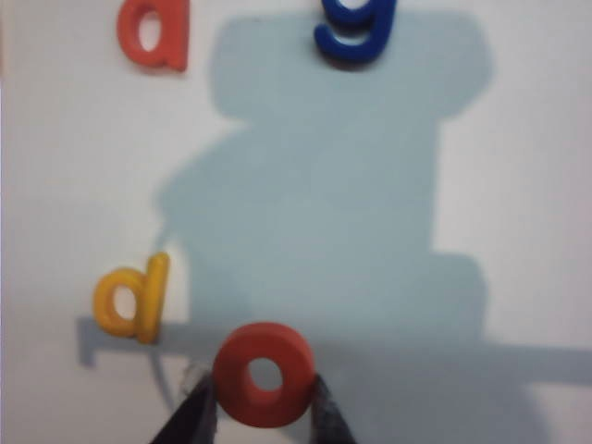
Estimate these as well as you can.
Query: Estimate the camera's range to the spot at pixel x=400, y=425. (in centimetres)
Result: 14.3 cm
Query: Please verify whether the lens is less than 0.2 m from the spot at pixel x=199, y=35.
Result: Yep
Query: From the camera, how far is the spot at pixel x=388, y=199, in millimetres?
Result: 131 mm
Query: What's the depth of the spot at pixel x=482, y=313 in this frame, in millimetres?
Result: 133 mm
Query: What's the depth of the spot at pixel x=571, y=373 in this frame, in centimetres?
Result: 13.3 cm
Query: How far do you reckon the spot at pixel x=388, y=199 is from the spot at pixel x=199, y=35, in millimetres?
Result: 77 mm
